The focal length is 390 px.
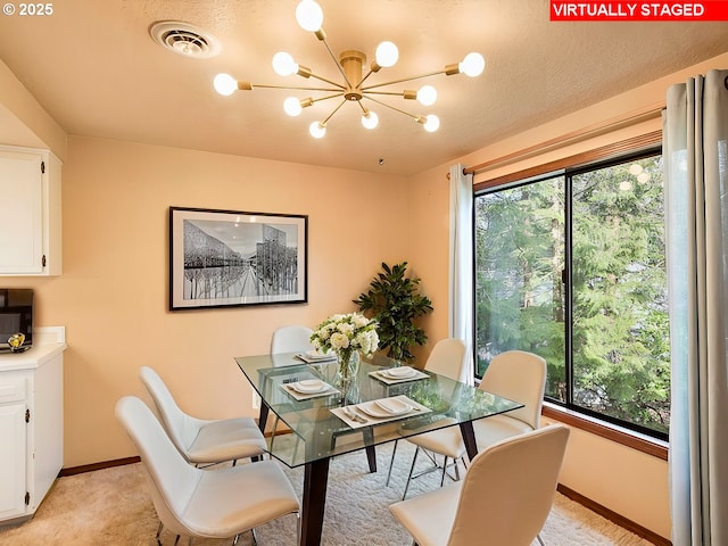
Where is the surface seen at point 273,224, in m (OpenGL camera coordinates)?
(-0.83, 0.45, -3.59)

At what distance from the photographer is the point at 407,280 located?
13.2 ft

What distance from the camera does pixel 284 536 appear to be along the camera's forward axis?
7.15 ft

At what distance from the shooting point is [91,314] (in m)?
2.96

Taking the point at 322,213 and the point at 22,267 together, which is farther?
the point at 322,213

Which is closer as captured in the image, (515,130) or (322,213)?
(515,130)

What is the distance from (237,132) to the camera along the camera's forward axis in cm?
289

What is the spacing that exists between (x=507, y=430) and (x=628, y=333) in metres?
0.96

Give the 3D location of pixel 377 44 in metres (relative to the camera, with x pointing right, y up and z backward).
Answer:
(0.06, 1.03, -1.75)

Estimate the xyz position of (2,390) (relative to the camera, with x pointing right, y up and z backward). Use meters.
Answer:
(-2.10, -0.68, -2.26)

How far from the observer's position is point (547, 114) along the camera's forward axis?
8.47 feet

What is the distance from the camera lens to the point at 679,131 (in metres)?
1.91

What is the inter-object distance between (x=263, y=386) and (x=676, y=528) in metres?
2.21

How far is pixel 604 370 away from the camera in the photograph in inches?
101

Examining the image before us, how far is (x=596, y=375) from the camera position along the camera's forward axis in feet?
8.53

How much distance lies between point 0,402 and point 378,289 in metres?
2.89

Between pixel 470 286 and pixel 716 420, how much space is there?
1901mm

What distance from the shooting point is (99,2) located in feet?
4.85

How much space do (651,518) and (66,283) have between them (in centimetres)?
407

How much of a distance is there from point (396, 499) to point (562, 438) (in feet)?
5.16

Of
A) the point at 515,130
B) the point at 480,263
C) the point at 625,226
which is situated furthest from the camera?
the point at 480,263

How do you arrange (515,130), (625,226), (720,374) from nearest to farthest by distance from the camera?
(720,374)
(625,226)
(515,130)
